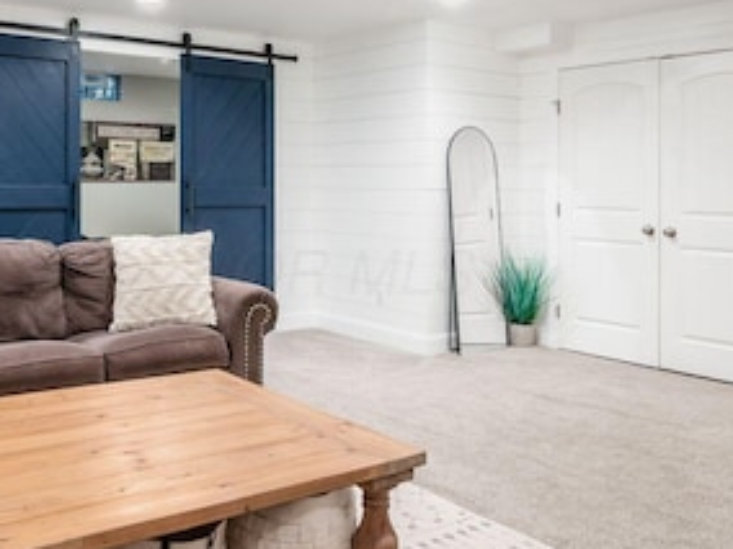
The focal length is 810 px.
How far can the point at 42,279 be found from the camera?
3.92m

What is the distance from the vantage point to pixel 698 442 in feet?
12.8

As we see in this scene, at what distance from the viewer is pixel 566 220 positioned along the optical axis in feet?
20.0

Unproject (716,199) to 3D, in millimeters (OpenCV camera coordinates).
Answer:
(2129, -463, 5169)

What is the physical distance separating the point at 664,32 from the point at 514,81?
3.99ft

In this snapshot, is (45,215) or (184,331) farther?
(45,215)

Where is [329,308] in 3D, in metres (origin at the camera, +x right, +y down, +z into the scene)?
(-0.33, 0.27, 6.73)

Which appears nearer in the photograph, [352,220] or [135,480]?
[135,480]

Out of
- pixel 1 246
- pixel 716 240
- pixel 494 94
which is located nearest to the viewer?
pixel 1 246

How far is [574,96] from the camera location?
5.96 meters

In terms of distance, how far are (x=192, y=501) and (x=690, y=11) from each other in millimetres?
4721

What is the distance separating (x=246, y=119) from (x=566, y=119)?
2398mm

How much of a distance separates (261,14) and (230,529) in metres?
4.28

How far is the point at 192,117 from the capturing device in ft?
19.7

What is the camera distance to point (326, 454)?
83.2 inches

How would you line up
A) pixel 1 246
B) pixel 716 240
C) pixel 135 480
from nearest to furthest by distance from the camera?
pixel 135 480
pixel 1 246
pixel 716 240

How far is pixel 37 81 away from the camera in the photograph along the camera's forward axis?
5.33 m

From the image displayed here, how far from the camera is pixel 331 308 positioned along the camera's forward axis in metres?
6.70

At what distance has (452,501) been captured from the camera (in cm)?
306

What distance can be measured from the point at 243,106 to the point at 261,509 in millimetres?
4760

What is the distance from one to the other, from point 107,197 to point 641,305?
4516 millimetres

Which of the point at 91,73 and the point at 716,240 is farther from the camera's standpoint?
the point at 91,73

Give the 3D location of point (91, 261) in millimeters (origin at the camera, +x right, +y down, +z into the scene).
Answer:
(-1423, -68, 4099)
